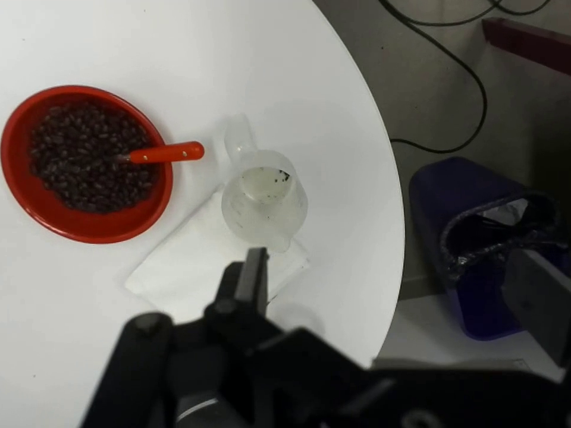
sensor-to-cup near (264, 205) distance: 49 cm.
depth to the spot at pixel (505, 167): 123 cm.
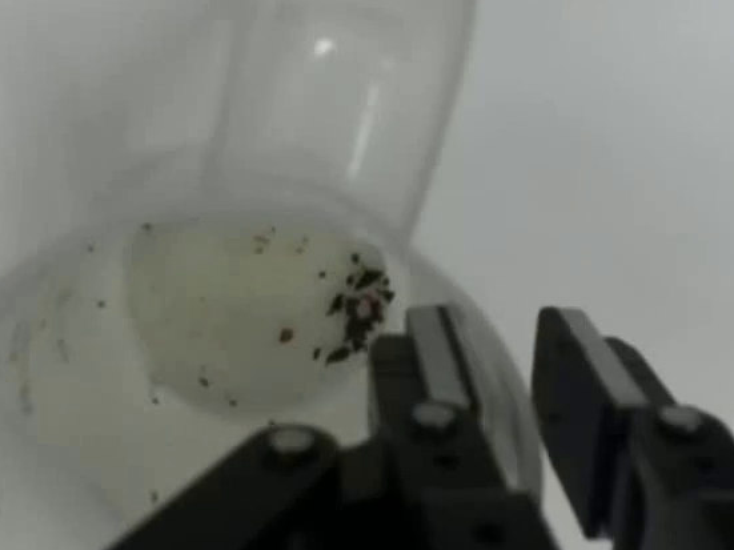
sensor-to-cup near (248, 318) distance: 21 cm.
depth to the spot at pixel (512, 27): 20 cm.
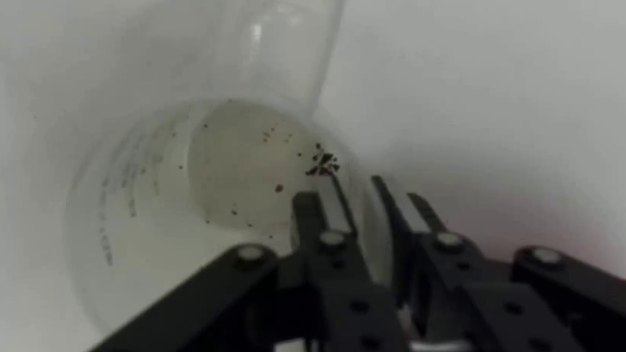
sensor-to-spot at pixel (394, 273) distance: 15 cm.
depth to the cup near (150, 207): 23 cm.
